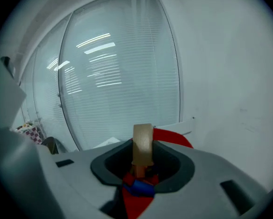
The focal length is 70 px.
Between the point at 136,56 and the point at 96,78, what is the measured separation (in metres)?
0.333

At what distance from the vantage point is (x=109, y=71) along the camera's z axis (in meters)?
0.452

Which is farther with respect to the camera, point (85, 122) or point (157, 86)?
point (85, 122)

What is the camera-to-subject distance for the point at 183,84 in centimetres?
41.8

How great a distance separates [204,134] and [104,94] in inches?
38.83

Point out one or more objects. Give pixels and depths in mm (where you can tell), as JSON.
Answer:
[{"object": "blue toy block", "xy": [140, 187]}, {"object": "tan wooden toy block", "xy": [143, 138], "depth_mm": 100}]

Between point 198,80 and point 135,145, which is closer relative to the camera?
point 135,145

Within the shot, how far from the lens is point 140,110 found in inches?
20.10

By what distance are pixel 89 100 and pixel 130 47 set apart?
506 millimetres

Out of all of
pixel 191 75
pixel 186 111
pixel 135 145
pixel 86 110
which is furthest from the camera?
pixel 86 110

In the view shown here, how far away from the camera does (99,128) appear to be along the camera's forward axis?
0.579 metres

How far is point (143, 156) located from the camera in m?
0.092

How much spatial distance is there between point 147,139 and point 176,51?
57.9 centimetres

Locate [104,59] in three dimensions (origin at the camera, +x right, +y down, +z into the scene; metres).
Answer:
(-0.245, -0.361, 0.429)

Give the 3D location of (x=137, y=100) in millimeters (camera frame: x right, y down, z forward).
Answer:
(5, -61, 493)

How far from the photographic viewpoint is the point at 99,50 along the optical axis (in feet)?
1.348

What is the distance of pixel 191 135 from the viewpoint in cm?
50.8

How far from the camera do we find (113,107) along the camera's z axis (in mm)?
518
